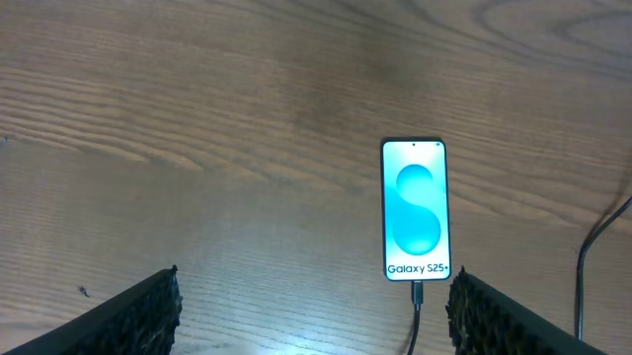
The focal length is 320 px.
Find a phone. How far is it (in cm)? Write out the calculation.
Pixel: (416, 206)
Opposite edges: (413, 138), (418, 279)
Apparent size = sqrt((418 - 413)^2 + (279 - 138)^2) = 141 px
Physical size: about 15.9 cm
Distance from the camera = focal length * physical size / apparent size = 320 * 15.9 / 141 = 36.1 cm
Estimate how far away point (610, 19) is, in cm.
41.0
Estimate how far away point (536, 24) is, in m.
0.402
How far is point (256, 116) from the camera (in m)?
0.367
